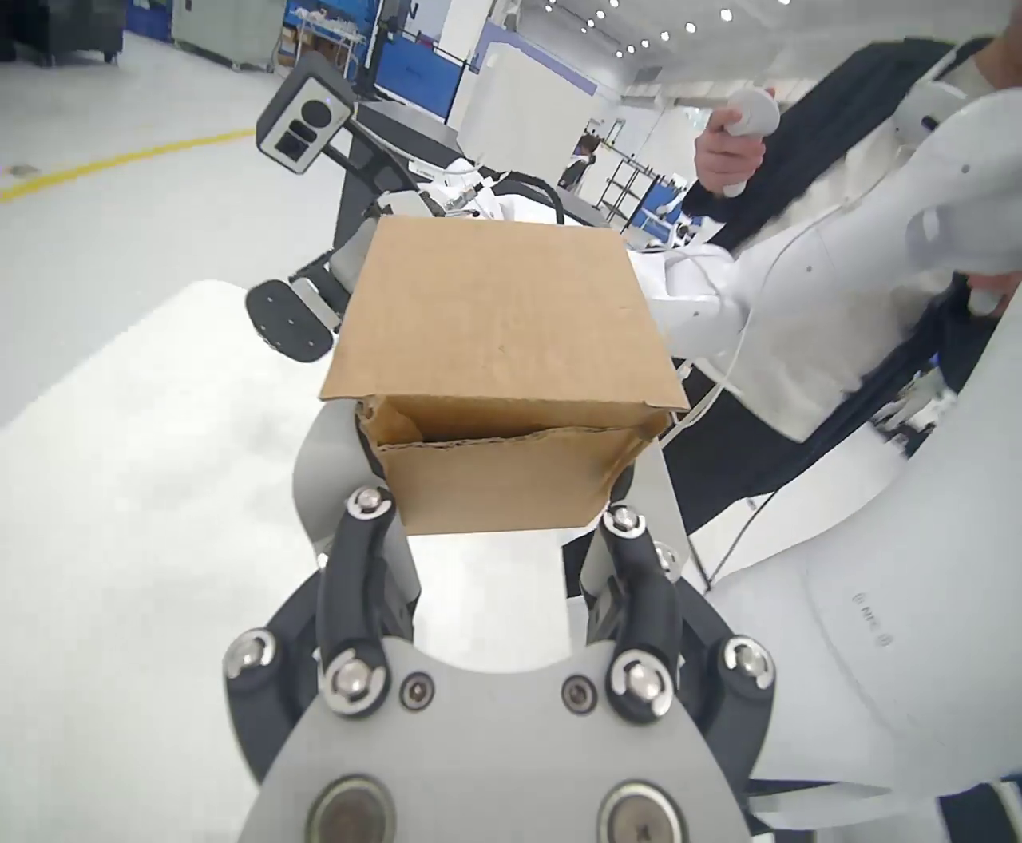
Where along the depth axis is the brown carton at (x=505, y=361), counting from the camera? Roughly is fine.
9 cm
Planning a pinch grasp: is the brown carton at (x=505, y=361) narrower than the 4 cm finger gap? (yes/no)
no
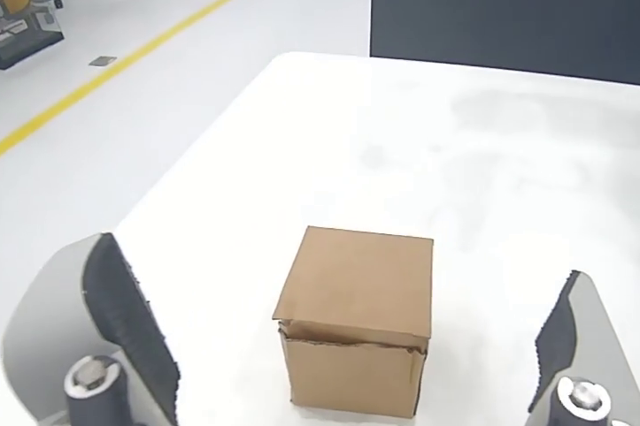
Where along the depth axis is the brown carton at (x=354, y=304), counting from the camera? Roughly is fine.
23 cm
